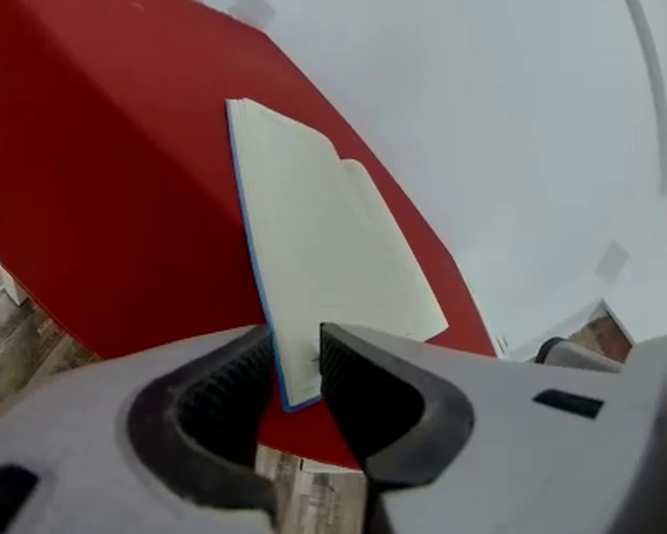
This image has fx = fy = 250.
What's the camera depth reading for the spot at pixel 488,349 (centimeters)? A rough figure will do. 73 cm
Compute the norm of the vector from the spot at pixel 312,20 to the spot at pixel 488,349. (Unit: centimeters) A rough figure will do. 115 cm
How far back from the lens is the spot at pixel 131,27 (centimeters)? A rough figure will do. 10 cm
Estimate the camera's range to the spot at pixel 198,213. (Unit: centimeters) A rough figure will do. 11 cm
